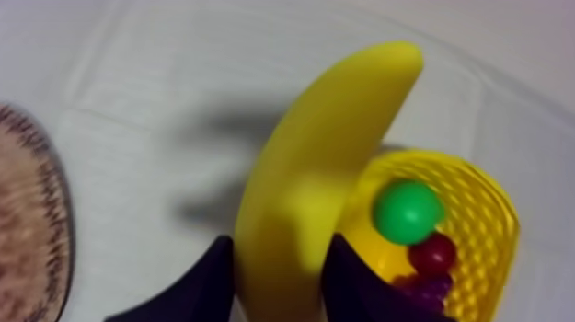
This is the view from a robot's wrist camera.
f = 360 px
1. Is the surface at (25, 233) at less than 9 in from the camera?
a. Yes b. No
b
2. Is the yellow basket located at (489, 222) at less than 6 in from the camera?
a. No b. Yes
a
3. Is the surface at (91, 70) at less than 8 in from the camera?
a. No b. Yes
a
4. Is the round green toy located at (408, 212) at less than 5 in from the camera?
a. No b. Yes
a
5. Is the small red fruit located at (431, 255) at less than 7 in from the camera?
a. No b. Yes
a
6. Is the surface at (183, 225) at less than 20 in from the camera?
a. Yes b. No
a
